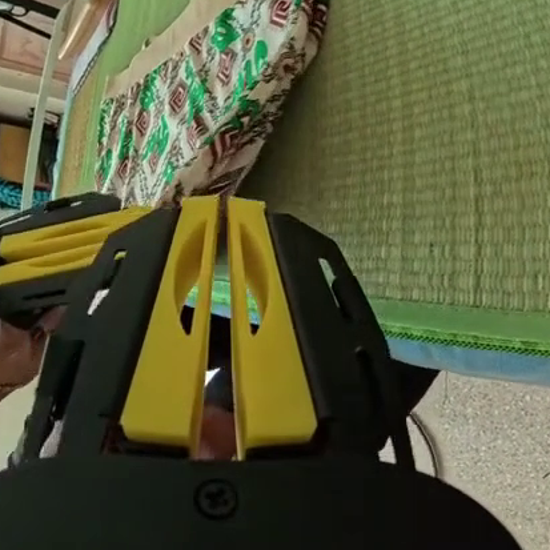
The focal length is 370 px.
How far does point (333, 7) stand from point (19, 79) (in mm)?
2411

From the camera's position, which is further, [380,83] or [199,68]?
[199,68]

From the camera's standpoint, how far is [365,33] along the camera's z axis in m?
0.25

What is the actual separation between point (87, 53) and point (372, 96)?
1015 millimetres

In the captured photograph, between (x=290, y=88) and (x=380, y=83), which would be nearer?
(x=380, y=83)

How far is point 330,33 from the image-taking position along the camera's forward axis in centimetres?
27.4

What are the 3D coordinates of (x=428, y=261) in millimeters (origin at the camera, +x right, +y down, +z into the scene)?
(93, -6, 219)

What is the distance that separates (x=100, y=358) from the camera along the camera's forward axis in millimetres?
69

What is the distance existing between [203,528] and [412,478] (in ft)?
0.11

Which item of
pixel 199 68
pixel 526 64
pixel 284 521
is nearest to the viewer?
pixel 284 521

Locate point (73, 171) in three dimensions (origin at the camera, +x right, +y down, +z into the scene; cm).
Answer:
(-55.4, -27.5, 90.2)

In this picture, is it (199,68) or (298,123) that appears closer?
(298,123)

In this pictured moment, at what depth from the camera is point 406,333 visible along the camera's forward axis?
8.90 inches

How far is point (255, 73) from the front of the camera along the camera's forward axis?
32.6 centimetres

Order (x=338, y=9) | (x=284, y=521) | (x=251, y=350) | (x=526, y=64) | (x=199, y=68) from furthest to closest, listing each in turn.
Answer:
1. (x=199, y=68)
2. (x=338, y=9)
3. (x=526, y=64)
4. (x=251, y=350)
5. (x=284, y=521)

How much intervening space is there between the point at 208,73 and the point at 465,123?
329 millimetres

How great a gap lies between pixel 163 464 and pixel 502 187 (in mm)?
211

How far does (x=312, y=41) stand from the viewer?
273 mm

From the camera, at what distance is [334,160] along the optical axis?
0.27m

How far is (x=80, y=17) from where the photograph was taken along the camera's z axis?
2.551 feet

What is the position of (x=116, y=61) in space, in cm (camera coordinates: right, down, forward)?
(-35.7, -48.0, 70.6)

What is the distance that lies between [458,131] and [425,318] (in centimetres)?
11.4

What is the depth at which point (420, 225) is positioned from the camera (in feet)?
0.73
